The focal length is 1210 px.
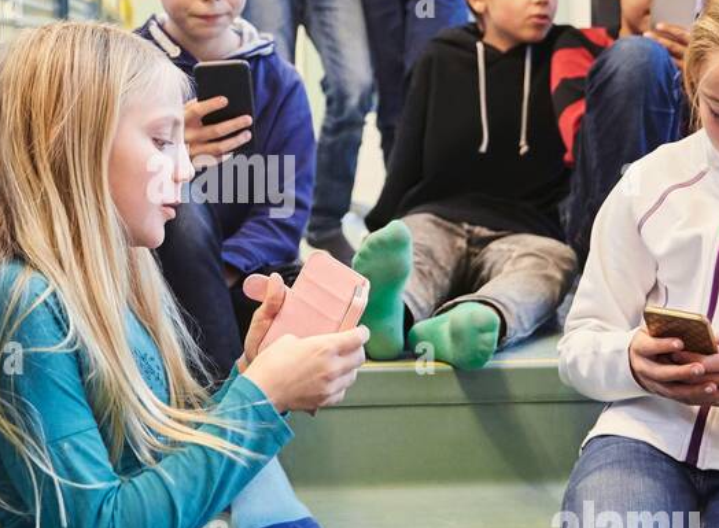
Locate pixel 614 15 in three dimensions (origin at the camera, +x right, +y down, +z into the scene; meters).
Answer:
(0.52, -0.51, 2.56)

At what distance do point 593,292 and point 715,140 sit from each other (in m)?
0.20

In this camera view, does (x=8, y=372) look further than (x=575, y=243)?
No

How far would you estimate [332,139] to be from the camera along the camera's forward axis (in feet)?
8.78

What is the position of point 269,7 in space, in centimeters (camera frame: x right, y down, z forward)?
(-19, -54, 256)

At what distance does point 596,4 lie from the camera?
2.57 meters

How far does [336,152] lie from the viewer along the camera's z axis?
2686 mm

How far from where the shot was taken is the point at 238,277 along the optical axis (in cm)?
173

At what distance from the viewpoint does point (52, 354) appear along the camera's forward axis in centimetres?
91

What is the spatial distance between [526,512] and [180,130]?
0.68 m

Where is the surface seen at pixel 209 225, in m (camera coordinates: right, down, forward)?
(-0.20, -0.05, 1.58)

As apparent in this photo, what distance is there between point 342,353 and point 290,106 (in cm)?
87

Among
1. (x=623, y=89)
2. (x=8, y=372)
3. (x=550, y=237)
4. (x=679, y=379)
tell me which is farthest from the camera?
(x=550, y=237)

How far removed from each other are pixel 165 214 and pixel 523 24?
40.0 inches

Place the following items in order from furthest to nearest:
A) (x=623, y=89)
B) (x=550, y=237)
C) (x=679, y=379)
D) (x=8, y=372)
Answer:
(x=550, y=237)
(x=623, y=89)
(x=679, y=379)
(x=8, y=372)

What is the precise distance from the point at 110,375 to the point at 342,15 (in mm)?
1799

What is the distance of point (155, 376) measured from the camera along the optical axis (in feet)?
3.54

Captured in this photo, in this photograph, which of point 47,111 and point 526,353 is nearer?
point 47,111

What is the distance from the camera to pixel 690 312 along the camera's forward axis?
1.20m

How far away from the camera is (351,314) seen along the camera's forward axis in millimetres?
1035

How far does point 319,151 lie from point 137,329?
5.30 feet

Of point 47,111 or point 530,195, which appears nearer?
point 47,111

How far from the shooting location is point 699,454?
1265 millimetres
